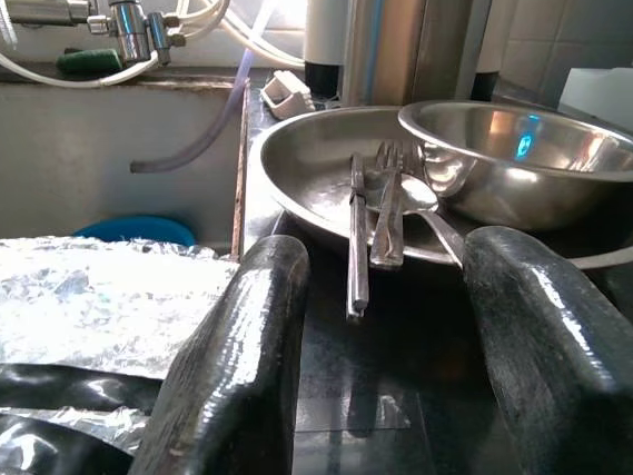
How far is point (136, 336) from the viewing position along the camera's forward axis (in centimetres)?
12.5

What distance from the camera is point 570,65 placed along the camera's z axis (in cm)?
57.4

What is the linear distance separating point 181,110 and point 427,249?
0.426 metres

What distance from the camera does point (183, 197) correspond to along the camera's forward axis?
559 mm

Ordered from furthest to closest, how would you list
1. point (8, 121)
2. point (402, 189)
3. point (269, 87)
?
point (8, 121), point (269, 87), point (402, 189)

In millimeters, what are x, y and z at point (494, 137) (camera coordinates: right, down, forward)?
(99, -55, 248)

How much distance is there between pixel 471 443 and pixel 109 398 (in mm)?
96

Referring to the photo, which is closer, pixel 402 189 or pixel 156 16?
pixel 402 189

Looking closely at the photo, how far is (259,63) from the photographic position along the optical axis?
19.35 inches

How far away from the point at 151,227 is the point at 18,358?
0.445m

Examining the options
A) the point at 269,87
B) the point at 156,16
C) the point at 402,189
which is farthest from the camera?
the point at 269,87

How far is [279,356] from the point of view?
6.1 cm

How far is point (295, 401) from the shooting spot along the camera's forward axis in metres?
0.070

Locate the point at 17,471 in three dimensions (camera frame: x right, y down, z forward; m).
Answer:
(-0.064, 0.050, 0.093)

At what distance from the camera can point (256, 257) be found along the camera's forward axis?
0.272 feet

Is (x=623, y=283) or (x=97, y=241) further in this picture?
(x=623, y=283)

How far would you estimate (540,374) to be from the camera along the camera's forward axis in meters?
0.064

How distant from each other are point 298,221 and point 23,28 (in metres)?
0.477

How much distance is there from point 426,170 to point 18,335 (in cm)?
18.0

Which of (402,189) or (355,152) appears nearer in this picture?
(402,189)

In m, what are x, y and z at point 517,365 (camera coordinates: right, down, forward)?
(0.032, 0.021, 0.071)

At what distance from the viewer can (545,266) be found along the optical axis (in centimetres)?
7.2

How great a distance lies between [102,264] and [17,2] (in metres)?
0.457
